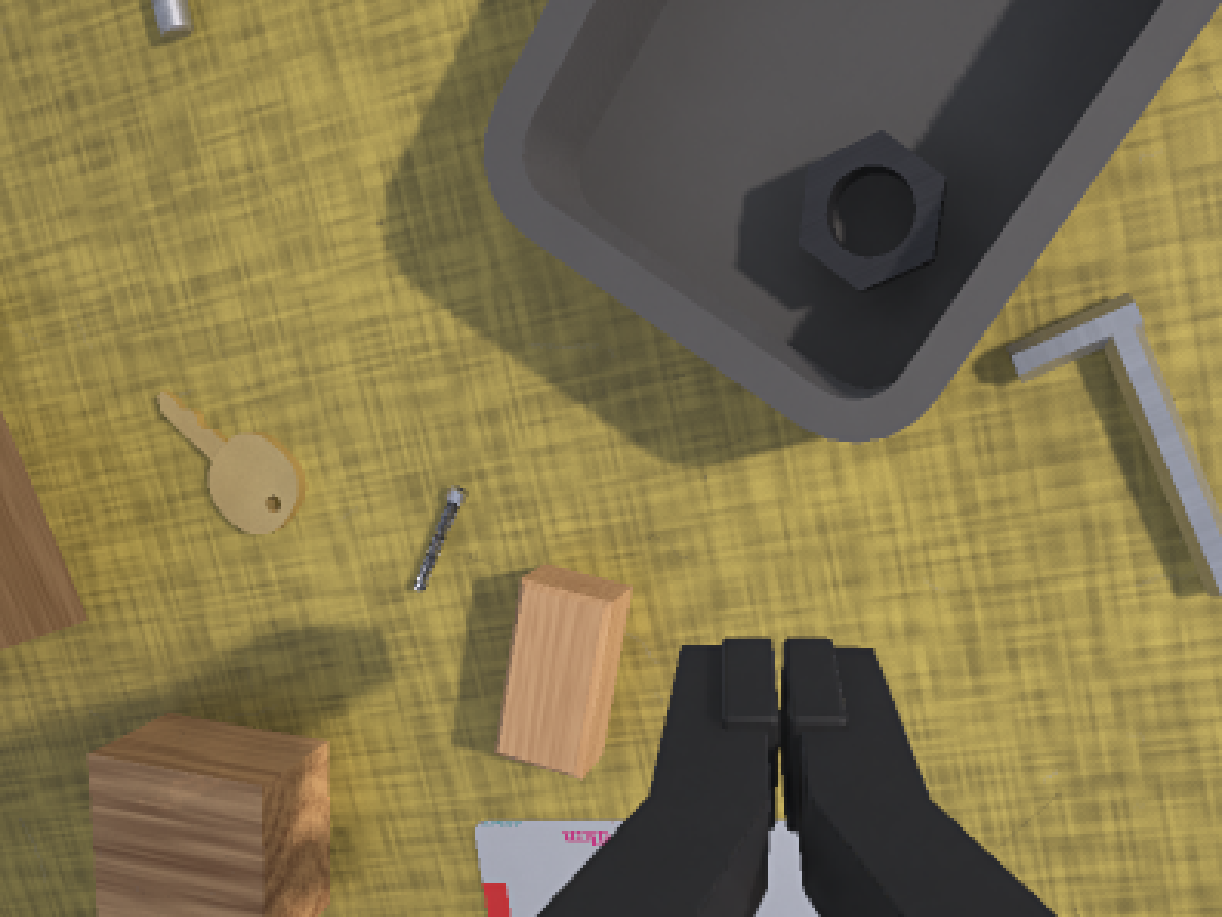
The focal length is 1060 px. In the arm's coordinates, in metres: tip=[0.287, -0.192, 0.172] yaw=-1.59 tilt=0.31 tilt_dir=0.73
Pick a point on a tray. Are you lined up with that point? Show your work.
Tray: at (810, 60)
Where the gripper would land: (857, 526)
Error right in the picture ≈ -0.013 m
Error up in the picture ≈ 0.094 m
Picture right, in the arm's axes = (cos(yaw), sin(yaw)) = (cos(-1.59), sin(-1.59)) = (-0.019, -1.000)
Picture up, in the arm's axes = (-sin(yaw), cos(yaw)) = (1.000, -0.019)
Move = error right · picture right + error up · picture up = -0.013 · (-0.019, -1.000) + 0.094 · (1.000, -0.019) = (0.094, 0.011) m
New position = tip + move = (0.287, -0.192) + (0.094, 0.011) = (0.381, -0.181) m
Distance to move = √(0.094² + 0.011²) = 0.095 m
Lined up (within 0.02 m)? 0.095 ≥ 0.02, so no
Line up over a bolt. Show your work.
Bolt: at (439, 538)
Where the gripper would land: (857, 526)
Error right in the picture ≈ -0.097 m
Error up in the picture ≈ -0.009 m
Picture right, in the arm's axes = (cos(yaw), sin(yaw)) = (cos(-1.59), sin(-1.59)) = (-0.019, -1.000)
Picture up, in the arm's axes = (-sin(yaw), cos(yaw)) = (1.000, -0.019)
Move = error right · picture right + error up · picture up = -0.097 · (-0.019, -1.000) + (-0.009) · (1.000, -0.019) = (-0.007, 0.097) m
New position = tip + move = (0.287, -0.192) + (-0.007, 0.097) = (0.280, -0.095) m
Distance to move = √((-0.007)² + 0.097²) = 0.097 m
Lined up already (within 0.02 m)? 0.097 ≥ 0.02, so no
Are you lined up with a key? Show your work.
Key: at (242, 470)
Where the gripper would land: (857, 526)
Error right in the picture ≈ -0.149 m
Error up in the picture ≈ 0.005 m
Picture right, in the arm's axes = (cos(yaw), sin(yaw)) = (cos(-1.59), sin(-1.59)) = (-0.019, -1.000)
Picture up, in the arm's axes = (-sin(yaw), cos(yaw)) = (1.000, -0.019)
Move = error right · picture right + error up · picture up = -0.149 · (-0.019, -1.000) + 0.005 · (1.000, -0.019) = (0.008, 0.149) m
New position = tip + move = (0.287, -0.192) + (0.008, 0.149) = (0.295, -0.043) m
Distance to move = √(0.008² + 0.149²) = 0.149 m
Lined up (within 0.02 m)? 0.149 ≥ 0.02, so no
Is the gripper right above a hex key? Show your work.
Hex key: at (1152, 424)
Where the gripper would land: (857, 526)
Error right in the picture ≈ 0.057 m
Error up in the picture ≈ 0.024 m
Picture right, in the arm's axes = (cos(yaw), sin(yaw)) = (cos(-1.59), sin(-1.59)) = (-0.019, -1.000)
Picture up, in the arm's axes = (-sin(yaw), cos(yaw)) = (1.000, -0.019)
Move = error right · picture right + error up · picture up = 0.057 · (-0.019, -1.000) + 0.024 · (1.000, -0.019) = (0.023, -0.057) m
New position = tip + move = (0.287, -0.192) + (0.023, -0.057) = (0.310, -0.249) m
Distance to move = √(0.023² + (-0.057)²) = 0.061 m
Lined up (within 0.02 m)? 0.061 ≥ 0.02, so no
